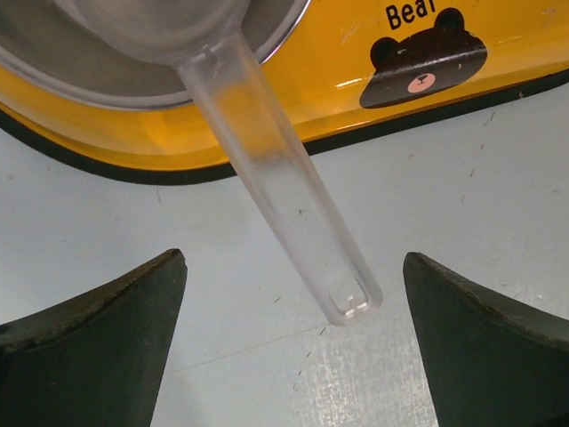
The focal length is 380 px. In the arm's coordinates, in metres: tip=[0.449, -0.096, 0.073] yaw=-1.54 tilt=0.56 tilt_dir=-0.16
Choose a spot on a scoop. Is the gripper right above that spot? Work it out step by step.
Scoop: at (177, 33)
Where the gripper would land: (290, 259)
Offset right in the picture ≈ -0.037 m
Offset up in the picture ≈ 0.081 m
Picture right, in the arm's axes = (cos(yaw), sin(yaw)) = (cos(-1.54), sin(-1.54)) = (0.031, -1.000)
Picture up, in the arm's axes = (-sin(yaw), cos(yaw)) = (1.000, 0.031)
Move = offset right · picture right + offset up · picture up = -0.037 · (0.031, -1.000) + 0.081 · (1.000, 0.031) = (0.080, 0.040) m
New position = tip + move = (0.449, -0.096) + (0.080, 0.040) = (0.529, -0.056) m
Length of the move = √(0.080² + 0.040²) = 0.089 m
Lined up (within 0.02 m)? 0.089 ≥ 0.02, so no
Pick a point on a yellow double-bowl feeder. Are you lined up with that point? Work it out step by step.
Yellow double-bowl feeder: at (379, 67)
Where the gripper would land: (290, 259)
Offset right in the picture ≈ 0.037 m
Offset up in the picture ≈ 0.071 m
Picture right, in the arm's axes = (cos(yaw), sin(yaw)) = (cos(-1.54), sin(-1.54)) = (0.031, -1.000)
Picture up, in the arm's axes = (-sin(yaw), cos(yaw)) = (1.000, 0.031)
Move = offset right · picture right + offset up · picture up = 0.037 · (0.031, -1.000) + 0.071 · (1.000, 0.031) = (0.072, -0.035) m
New position = tip + move = (0.449, -0.096) + (0.072, -0.035) = (0.521, -0.131) m
Length of the move = √(0.072² + (-0.035)²) = 0.080 m
Lined up (within 0.02 m)? 0.080 ≥ 0.02, so no
